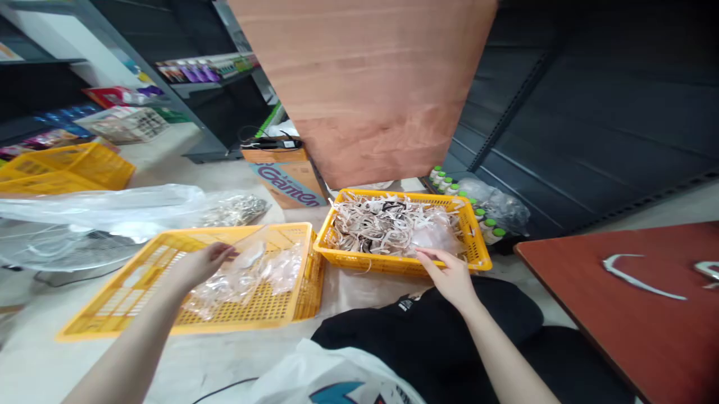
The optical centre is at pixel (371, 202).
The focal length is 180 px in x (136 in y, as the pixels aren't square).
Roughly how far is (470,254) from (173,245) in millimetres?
1262

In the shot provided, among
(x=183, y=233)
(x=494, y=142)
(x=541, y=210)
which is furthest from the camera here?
(x=494, y=142)

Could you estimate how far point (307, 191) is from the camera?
3.309 feet

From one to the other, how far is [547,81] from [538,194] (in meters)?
0.599

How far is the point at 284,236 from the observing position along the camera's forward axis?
2.660 feet

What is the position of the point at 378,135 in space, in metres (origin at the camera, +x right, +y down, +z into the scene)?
(0.035, -0.436, 0.872)

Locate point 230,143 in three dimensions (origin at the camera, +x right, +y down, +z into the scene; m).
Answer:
(-1.334, -0.734, 1.668)

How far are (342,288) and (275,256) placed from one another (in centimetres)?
36.9

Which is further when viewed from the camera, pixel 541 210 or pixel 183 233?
pixel 541 210

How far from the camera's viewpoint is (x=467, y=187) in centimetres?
100.1

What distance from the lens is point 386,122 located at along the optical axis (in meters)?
0.813

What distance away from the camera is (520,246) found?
39.3cm

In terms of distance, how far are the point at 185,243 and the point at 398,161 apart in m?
1.187

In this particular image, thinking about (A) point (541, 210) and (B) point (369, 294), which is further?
(A) point (541, 210)

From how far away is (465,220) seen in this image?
79.0cm

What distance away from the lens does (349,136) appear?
84.3cm

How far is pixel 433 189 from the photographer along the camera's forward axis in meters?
1.133

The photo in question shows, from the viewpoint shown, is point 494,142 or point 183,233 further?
point 494,142

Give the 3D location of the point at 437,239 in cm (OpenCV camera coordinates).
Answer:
(26.0, 19.7, 70.3)

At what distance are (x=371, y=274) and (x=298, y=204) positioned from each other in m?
0.697

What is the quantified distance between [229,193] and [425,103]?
1.267 m

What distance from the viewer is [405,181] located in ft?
4.501

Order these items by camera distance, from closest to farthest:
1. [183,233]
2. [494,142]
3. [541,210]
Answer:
1. [183,233]
2. [541,210]
3. [494,142]
